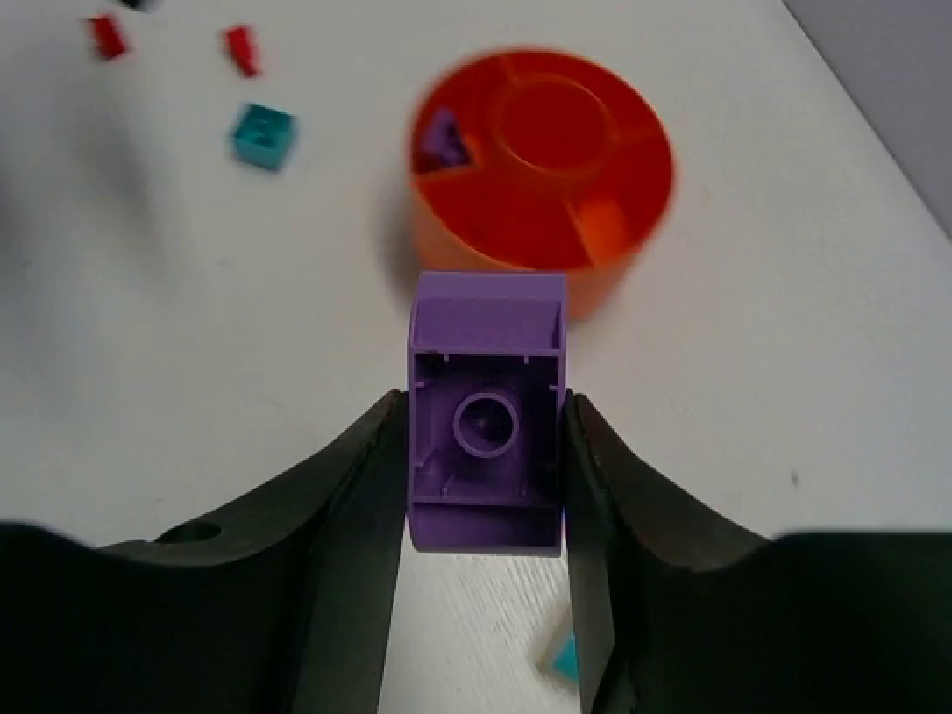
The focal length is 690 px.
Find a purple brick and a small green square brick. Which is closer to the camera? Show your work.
Purple brick: pixel (484, 330), depth ≈ 13.7 cm
Small green square brick: pixel (262, 137), depth ≈ 43.7 cm
Comparison: 13.7 < 43.7
Answer: purple brick
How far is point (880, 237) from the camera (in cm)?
50.6
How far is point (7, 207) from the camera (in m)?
0.415
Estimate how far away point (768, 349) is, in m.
0.456
